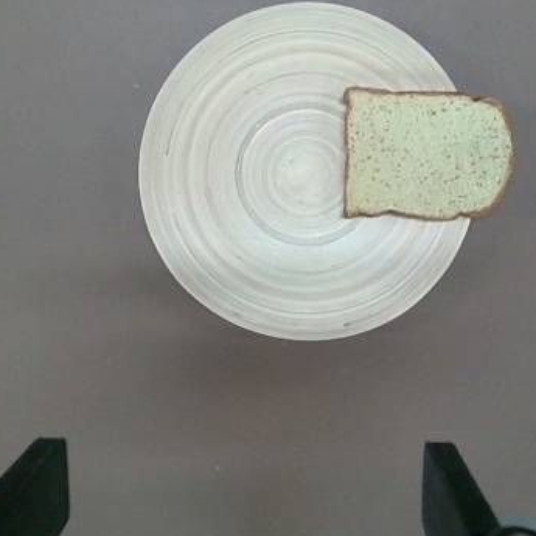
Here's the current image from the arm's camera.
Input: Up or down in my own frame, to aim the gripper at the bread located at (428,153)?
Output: Up
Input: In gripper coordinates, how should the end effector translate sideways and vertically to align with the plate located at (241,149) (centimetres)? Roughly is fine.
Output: Left by 3 centimetres and up by 10 centimetres
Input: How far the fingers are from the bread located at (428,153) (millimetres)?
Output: About 392 millimetres
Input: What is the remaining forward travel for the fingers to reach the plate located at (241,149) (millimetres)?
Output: About 399 millimetres
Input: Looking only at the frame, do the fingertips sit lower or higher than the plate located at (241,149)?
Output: Lower
